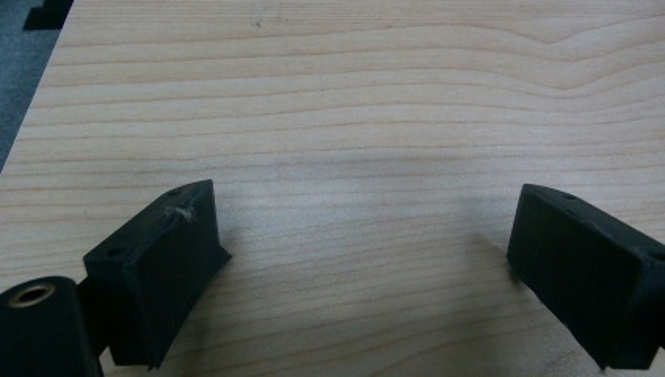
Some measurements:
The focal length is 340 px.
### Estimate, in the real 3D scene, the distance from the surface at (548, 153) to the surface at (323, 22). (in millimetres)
102

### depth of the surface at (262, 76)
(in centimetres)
13.4

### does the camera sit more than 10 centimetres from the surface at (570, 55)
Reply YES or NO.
YES.

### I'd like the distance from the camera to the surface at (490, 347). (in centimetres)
9.1

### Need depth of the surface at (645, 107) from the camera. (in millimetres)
126

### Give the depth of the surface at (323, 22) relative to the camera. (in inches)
5.7

